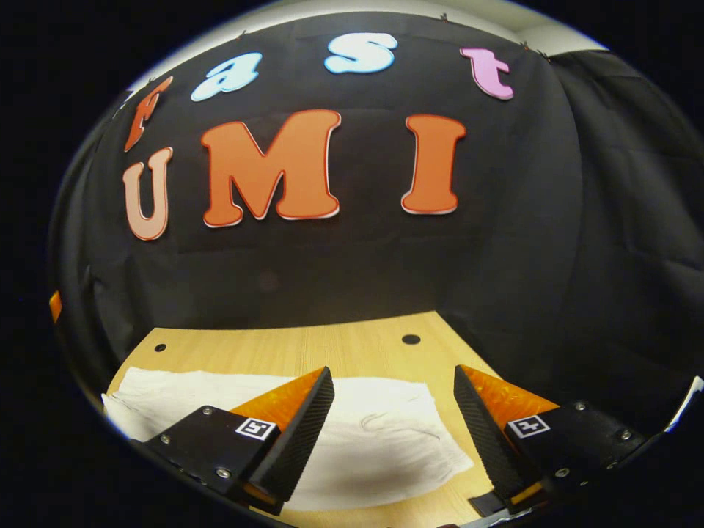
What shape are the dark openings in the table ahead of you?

Round

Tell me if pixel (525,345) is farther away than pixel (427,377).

yes

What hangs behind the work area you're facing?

A black cloth backdrop hangs behind it.

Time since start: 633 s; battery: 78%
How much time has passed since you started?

It has been 633 seconds since I started.

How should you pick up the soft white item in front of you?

Pinch a fold and lift gently.

